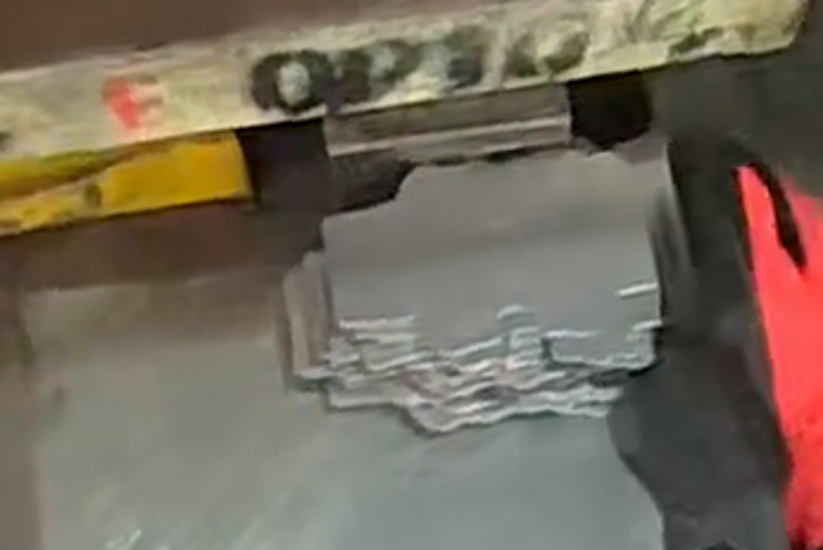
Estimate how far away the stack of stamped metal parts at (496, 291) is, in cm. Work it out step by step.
Opposite edges: (279, 299), (659, 299)
True span ≈ 12.1 cm
Apparent span = 659 − 279 = 380 px
Focal length ≈ 1630 px
Depth = focal length × true span ÷ apparent span = 1630 × 12.1 ÷ 380 = 51.9 cm
